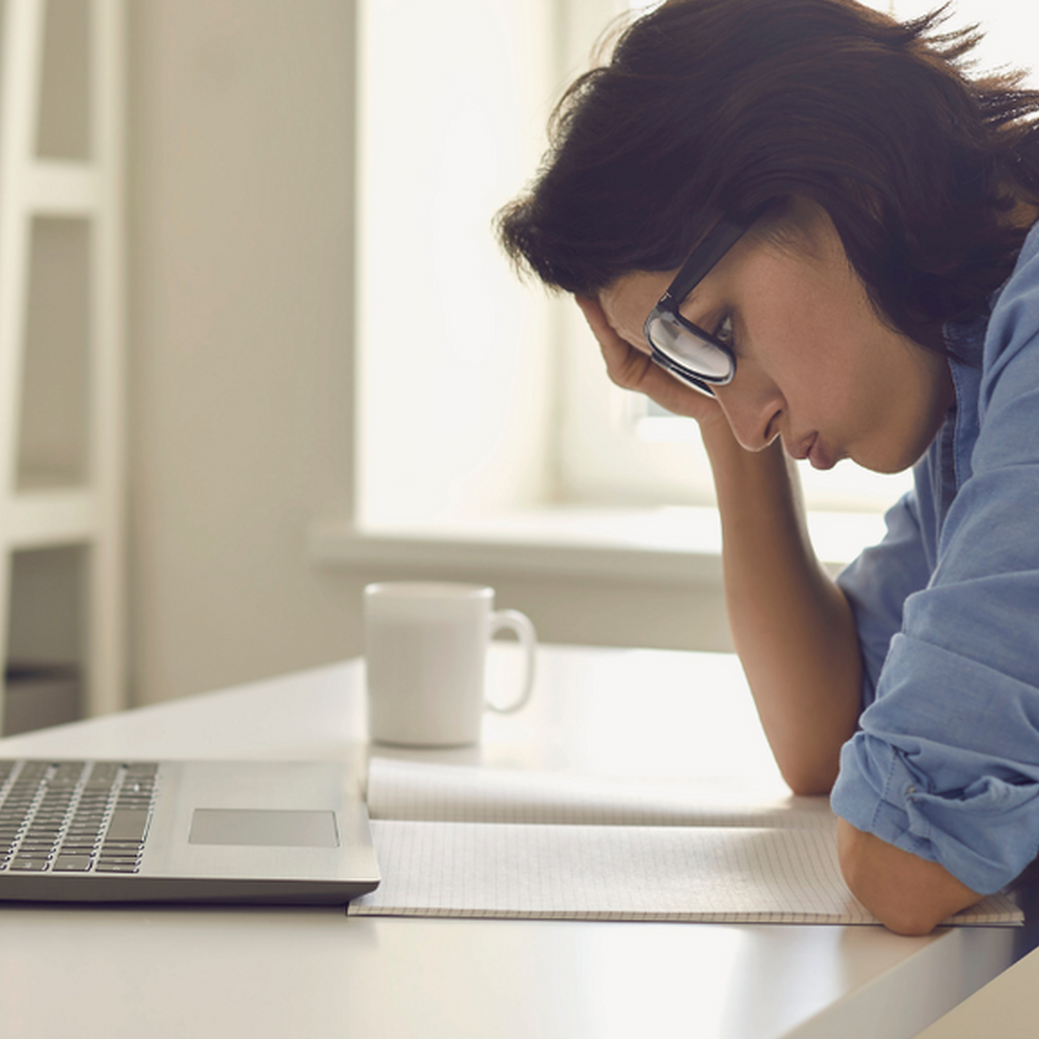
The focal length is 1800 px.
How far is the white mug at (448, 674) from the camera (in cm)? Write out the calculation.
Endpoints: (365, 661), (535, 661)
Real span ≈ 11.4 cm
Span in pixels = 535 - 365 = 170 px
Depth = focal length * real span / span in pixels = 1800 * 11.4 / 170 = 120.7 cm
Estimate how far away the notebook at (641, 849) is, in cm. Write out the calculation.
Endpoints: (373, 836), (836, 862)
Real span ≈ 23.0 cm
Span in pixels = sqrt((836 - 373)^2 + (862 - 836)^2) = 464 px
Depth = focal length * real span / span in pixels = 1800 * 23.0 / 464 = 89.2 cm
